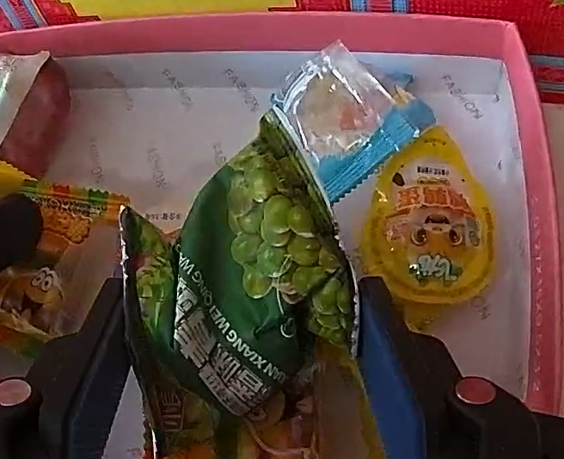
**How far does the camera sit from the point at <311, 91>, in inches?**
Somewhere near 5.7 inches.

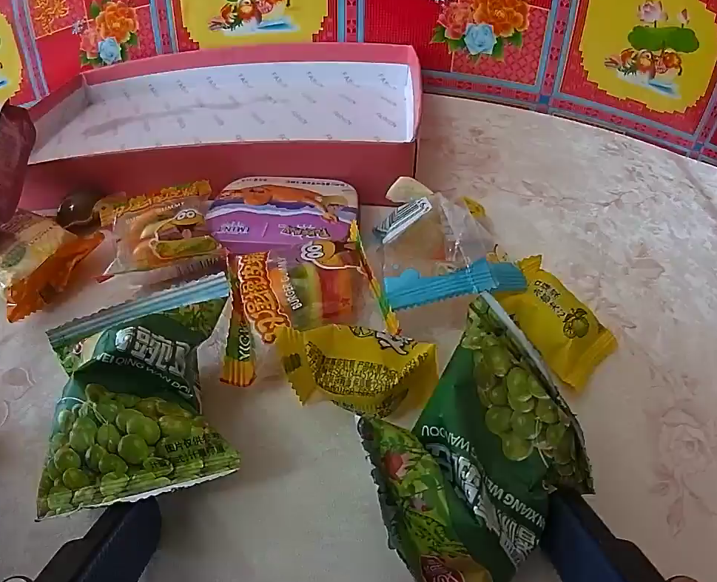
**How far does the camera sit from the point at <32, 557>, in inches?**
Somewhere near 3.4 inches.

